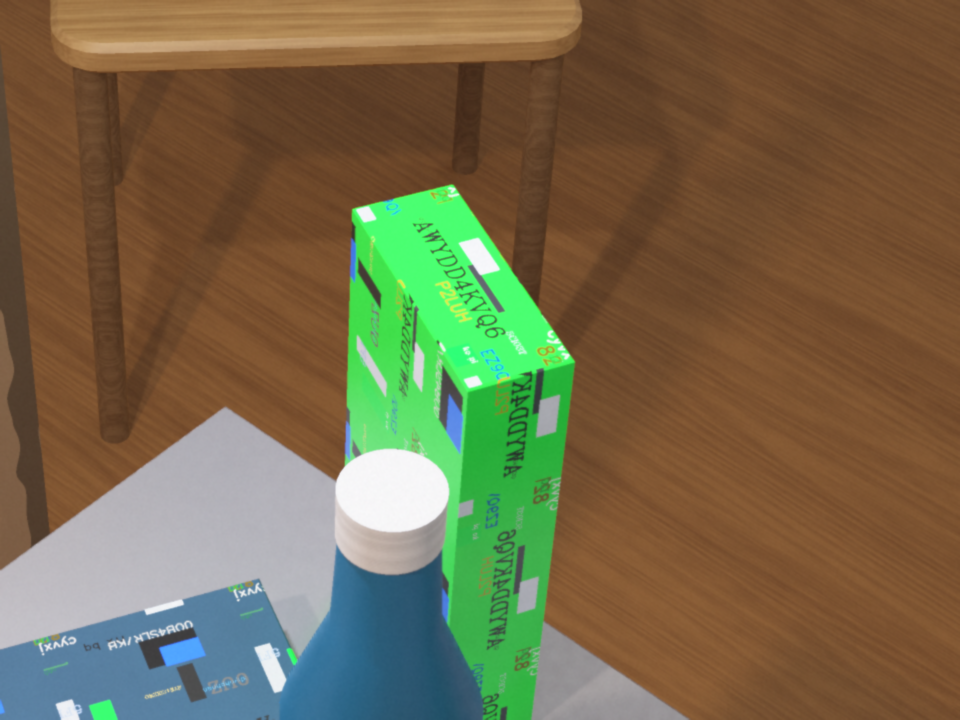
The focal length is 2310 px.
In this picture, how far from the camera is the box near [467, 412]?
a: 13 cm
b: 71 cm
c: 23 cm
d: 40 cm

b

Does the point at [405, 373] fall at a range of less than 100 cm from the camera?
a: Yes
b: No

a

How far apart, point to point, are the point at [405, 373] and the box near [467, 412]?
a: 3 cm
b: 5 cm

b

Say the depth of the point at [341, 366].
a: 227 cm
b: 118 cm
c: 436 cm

a

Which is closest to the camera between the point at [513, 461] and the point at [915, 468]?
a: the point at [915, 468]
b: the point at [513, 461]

b

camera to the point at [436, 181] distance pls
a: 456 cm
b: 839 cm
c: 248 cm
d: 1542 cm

c

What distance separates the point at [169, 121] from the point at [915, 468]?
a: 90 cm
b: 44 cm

a

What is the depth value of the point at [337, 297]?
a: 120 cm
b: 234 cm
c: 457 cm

b

